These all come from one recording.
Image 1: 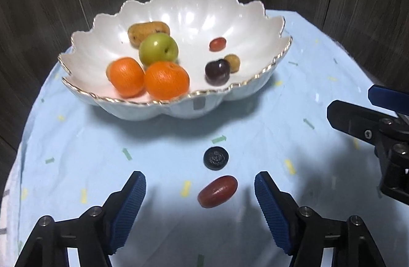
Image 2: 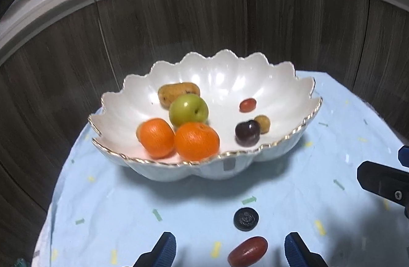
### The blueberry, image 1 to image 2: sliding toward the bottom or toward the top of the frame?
Toward the bottom.

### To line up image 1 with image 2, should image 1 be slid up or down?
Down.

